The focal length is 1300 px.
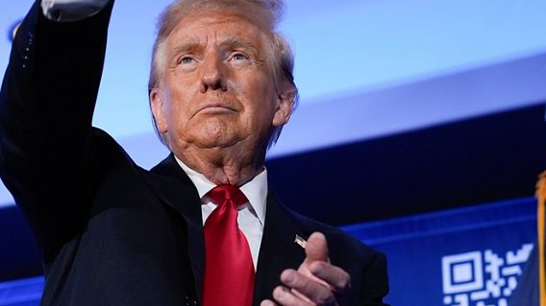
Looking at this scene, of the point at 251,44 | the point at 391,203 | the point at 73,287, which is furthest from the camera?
the point at 391,203

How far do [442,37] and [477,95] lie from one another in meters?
0.22

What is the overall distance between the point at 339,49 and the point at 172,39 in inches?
76.4

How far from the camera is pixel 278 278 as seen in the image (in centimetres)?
165

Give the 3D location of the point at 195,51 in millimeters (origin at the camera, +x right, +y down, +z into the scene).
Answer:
(-111, -147, 1878)

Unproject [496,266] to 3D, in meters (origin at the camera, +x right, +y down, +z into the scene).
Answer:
(0.64, 0.32, 3.82)

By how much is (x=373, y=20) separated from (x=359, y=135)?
0.41m

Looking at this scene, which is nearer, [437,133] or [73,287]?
[73,287]

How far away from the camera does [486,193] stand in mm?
4266

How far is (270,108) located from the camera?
186 cm

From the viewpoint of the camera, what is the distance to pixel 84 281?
158cm

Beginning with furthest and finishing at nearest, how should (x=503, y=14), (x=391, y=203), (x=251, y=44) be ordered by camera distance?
(x=391, y=203), (x=503, y=14), (x=251, y=44)

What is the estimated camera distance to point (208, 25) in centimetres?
191

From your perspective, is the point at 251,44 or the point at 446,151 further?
the point at 446,151

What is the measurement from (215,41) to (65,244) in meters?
0.41

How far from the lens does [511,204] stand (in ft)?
12.8

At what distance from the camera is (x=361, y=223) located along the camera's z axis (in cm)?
426

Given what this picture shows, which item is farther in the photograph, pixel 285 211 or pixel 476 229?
pixel 476 229

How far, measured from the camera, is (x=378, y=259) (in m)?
1.92

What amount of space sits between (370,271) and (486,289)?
1.98m

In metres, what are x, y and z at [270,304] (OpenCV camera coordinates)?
(0.00, 0.16, 1.41)

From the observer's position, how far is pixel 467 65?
12.4 ft

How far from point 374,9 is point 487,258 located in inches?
31.7
